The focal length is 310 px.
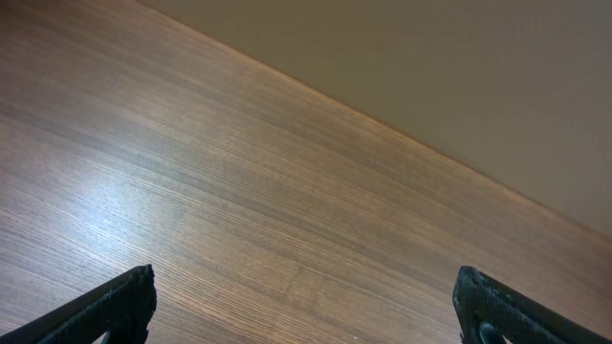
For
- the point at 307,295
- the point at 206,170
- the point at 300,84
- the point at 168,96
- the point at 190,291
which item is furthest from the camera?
the point at 300,84

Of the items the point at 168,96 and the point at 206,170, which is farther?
the point at 168,96

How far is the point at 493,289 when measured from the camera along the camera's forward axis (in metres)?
0.076

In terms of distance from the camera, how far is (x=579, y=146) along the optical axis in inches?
16.90

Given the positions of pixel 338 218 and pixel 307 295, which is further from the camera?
pixel 338 218

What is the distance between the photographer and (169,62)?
0.497 metres

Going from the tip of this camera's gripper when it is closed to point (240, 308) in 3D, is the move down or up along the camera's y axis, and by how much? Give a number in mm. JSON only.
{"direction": "down", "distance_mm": 129}

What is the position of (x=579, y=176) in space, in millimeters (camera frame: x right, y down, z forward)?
(422, 5, 473)

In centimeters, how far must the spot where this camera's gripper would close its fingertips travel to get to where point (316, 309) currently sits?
32.9

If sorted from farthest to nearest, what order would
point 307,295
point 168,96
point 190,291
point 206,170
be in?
point 168,96 > point 206,170 > point 307,295 > point 190,291

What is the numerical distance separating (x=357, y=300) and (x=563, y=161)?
37.3 cm

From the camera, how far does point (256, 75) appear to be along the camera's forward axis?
52.8 cm

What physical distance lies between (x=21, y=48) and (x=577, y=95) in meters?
0.748

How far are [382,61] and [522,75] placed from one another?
174 mm

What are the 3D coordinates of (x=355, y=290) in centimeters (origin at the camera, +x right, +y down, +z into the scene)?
(6.6, 15.7, 41.5)

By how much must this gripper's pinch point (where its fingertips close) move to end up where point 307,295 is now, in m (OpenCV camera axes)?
(0.002, 0.124, 0.302)

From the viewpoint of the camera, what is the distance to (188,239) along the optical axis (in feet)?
1.282

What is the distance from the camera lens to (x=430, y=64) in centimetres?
41.5

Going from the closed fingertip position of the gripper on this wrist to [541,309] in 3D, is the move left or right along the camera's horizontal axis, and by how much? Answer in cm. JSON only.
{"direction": "right", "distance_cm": 5.2}

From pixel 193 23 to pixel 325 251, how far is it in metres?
0.435

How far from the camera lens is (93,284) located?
34.6 centimetres

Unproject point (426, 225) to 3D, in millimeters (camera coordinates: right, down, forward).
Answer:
(189, 82, 484)

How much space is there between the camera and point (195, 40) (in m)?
0.529

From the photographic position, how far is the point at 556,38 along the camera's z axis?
1.081 ft

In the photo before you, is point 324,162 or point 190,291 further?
point 324,162

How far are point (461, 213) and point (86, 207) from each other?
54.2cm

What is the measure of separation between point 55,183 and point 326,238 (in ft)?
1.153
